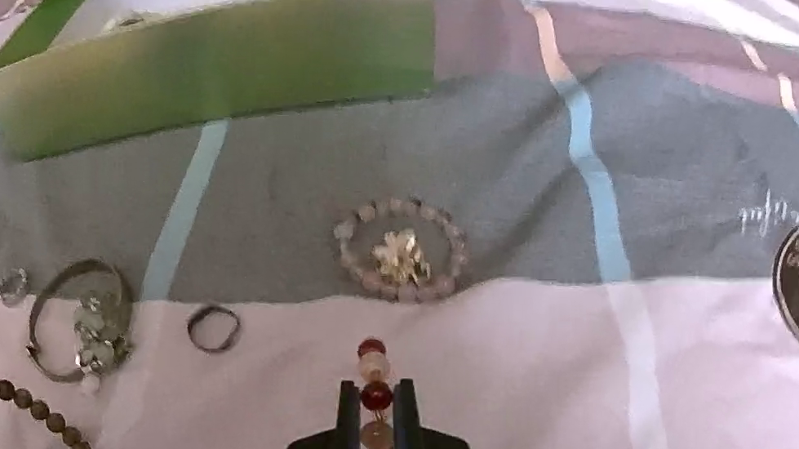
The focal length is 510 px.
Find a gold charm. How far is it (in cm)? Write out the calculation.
Pixel: (397, 258)
Edges: (390, 231), (409, 282)
Size in pixels = sqrt((409 - 390)^2 + (282 - 231)^2) = 54 px
Actual size ≈ 2.3 cm
Depth = focal length * actual size / size in pixels = 510 * 2.3 / 54 = 21.7 cm
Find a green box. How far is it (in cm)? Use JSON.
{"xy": [330, 44], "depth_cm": 24.0}
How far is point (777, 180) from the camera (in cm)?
23.0
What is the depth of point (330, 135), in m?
0.258
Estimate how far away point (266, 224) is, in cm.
22.5
